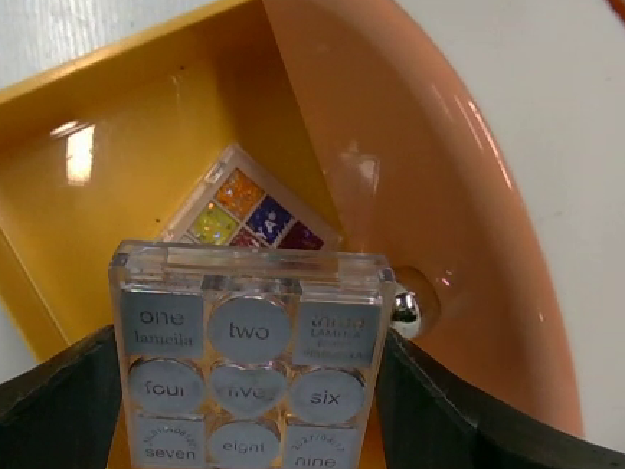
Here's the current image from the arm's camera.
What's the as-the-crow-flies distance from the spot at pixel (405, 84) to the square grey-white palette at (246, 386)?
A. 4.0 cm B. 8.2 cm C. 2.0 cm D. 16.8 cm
B

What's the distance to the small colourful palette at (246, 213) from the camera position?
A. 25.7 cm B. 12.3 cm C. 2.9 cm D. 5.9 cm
A

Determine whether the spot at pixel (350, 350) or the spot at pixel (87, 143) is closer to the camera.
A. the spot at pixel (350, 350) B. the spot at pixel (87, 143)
A

